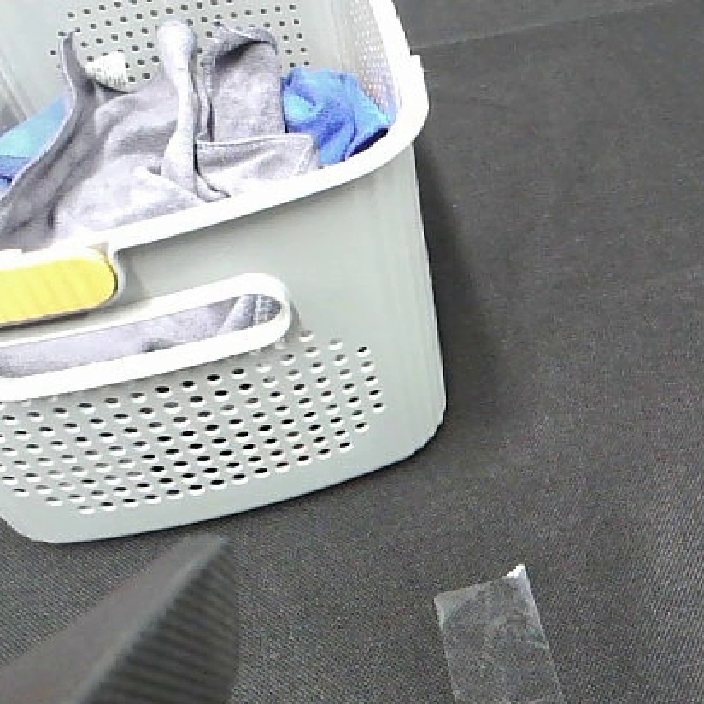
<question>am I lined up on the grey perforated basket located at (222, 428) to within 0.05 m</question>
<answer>No.</answer>
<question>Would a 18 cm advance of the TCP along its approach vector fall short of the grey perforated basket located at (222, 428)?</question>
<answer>Yes.</answer>
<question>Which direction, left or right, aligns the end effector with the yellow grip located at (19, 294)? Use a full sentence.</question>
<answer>The yellow grip located at (19, 294) is positioned to the gripper's left.</answer>
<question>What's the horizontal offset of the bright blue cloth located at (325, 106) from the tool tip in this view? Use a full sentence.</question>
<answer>The TCP must translate sideways to align with the bright blue cloth located at (325, 106), by 8.3 cm to the left.</answer>
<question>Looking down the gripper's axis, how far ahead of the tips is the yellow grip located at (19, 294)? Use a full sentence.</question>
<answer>Along the tool axis, the yellow grip located at (19, 294) sits beyond the tool tip by 16.9 cm.</answer>
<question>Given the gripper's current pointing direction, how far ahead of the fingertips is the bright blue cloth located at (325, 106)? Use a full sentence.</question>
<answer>For the fingertips to be even with the bright blue cloth located at (325, 106), the arm must advance 42.0 cm.</answer>
